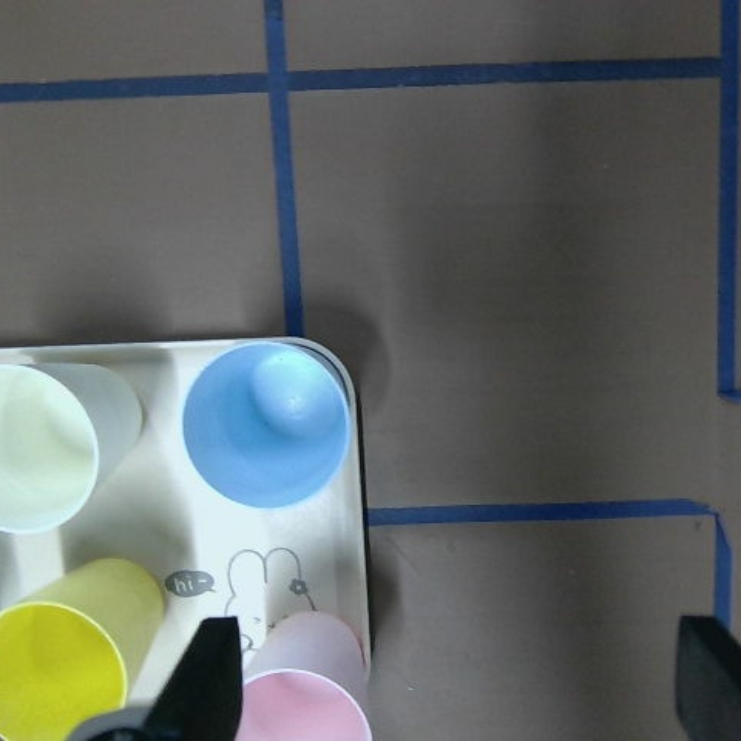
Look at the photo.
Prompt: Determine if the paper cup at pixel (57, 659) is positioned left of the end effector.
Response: yes

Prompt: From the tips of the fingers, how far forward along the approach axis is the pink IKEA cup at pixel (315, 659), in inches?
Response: 7.1in

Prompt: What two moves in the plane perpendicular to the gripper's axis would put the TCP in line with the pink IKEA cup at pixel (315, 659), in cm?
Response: 6.0cm left, 10.4cm down

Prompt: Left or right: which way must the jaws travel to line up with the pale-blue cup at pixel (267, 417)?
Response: left

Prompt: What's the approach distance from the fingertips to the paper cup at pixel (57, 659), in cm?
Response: 21.2cm

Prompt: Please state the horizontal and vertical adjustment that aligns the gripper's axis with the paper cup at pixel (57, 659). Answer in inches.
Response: 8.0in left, 4.8in down

